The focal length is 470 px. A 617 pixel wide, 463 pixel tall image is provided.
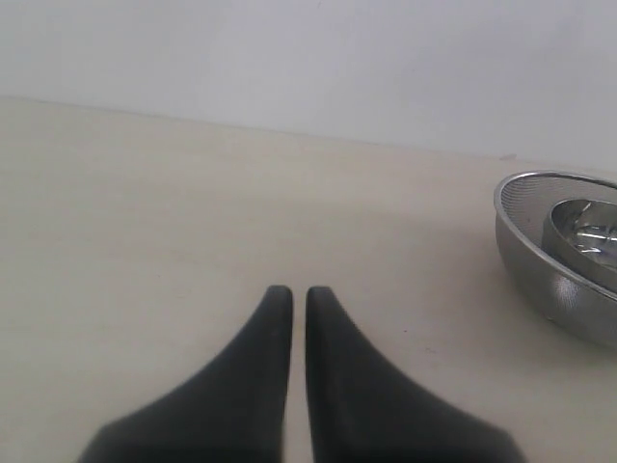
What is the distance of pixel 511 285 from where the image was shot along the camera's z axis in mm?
440

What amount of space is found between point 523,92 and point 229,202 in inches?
17.21

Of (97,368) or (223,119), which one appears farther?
(223,119)

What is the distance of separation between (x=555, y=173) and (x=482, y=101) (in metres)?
0.204

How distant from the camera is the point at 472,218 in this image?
0.539 meters

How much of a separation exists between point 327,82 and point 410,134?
147 mm

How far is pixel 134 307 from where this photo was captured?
0.358 meters

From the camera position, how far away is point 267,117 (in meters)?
0.668

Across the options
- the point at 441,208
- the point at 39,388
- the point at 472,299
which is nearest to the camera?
the point at 39,388

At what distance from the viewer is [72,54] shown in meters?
0.619

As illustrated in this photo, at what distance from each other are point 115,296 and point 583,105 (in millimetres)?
653

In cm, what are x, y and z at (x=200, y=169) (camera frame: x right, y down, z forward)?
(-12.5, -4.8, 55.7)

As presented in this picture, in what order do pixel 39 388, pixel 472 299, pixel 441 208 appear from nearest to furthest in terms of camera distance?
1. pixel 39 388
2. pixel 472 299
3. pixel 441 208

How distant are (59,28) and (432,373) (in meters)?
0.588

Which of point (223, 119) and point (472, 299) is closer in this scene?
point (472, 299)

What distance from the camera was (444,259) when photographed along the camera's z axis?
0.462m

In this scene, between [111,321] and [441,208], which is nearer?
[111,321]

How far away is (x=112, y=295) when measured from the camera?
36.6 cm

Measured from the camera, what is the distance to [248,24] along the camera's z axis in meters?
0.594

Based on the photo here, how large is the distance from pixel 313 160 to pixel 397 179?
11.1 centimetres

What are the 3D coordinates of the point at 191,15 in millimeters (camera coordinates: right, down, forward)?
(-142, -239, 589)

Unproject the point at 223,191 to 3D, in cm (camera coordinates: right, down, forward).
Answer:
(-9.2, -2.1, 52.1)

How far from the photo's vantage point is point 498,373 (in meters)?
0.347
